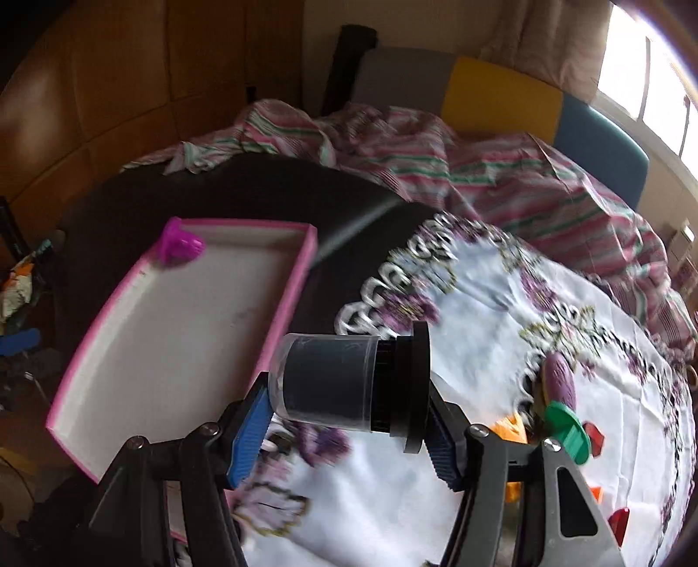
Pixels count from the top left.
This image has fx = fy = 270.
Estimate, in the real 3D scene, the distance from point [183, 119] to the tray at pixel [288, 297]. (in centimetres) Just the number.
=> 109.5
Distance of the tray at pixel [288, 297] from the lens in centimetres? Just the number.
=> 21.3
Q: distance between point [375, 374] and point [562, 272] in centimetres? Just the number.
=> 39.7
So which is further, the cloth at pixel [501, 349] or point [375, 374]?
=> cloth at pixel [501, 349]
